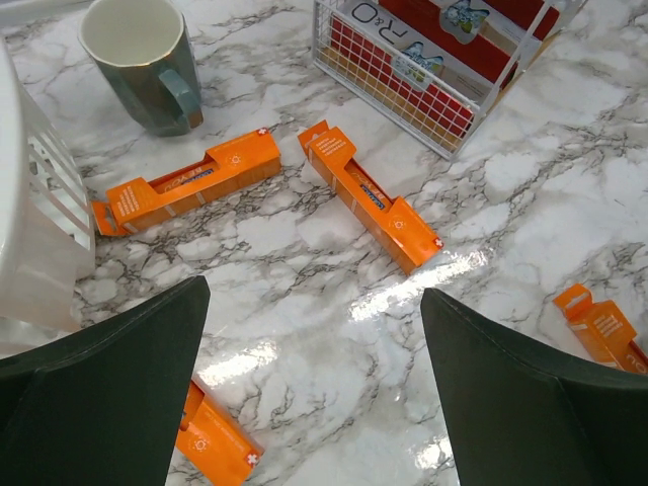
On which side should I place a label so it stays clear of the grey-green mug, left or right? -> right
Were the grey-green mug exchanged with an item placed at the very middle of the picture, in which direction, left or right, would the grey-green mug be carried? -> right
